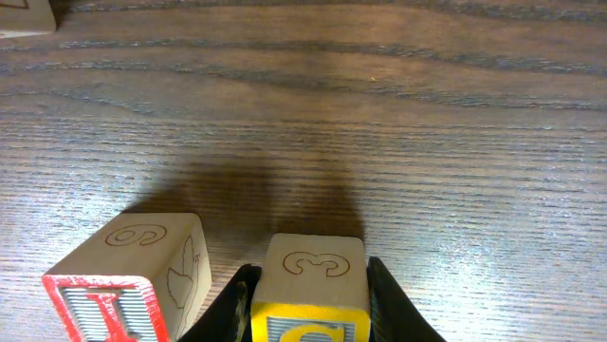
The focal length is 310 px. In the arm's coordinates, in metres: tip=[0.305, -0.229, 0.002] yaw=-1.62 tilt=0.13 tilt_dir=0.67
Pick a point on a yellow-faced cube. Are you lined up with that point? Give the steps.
Yellow-faced cube: at (310, 297)
Where the gripper would land: (300, 280)
Offset right in the image ≈ 0.005 m
Offset up in the image ≈ 0.009 m (measured in the arm's xy plane; from this camera angle, the point appears below the landing spot)
Image right, in the arm's axes = (cos(yaw), sin(yaw)) = (cos(-1.62), sin(-1.62)) = (-0.049, -0.999)
Image up, in the arm's axes = (-sin(yaw), cos(yaw)) = (0.999, -0.049)
Move = offset right × image right + offset up × image up = 0.005 × (-0.049, -0.999) + 0.009 × (0.999, -0.049) = (0.009, -0.005) m
Target = tip + move = (0.305, -0.229) + (0.009, -0.005) = (0.314, -0.234) m
Distance to move = √(0.009² + (-0.005)²) = 0.010 m
Lined up (within 0.02 m)? 0.010 < 0.02, so yes
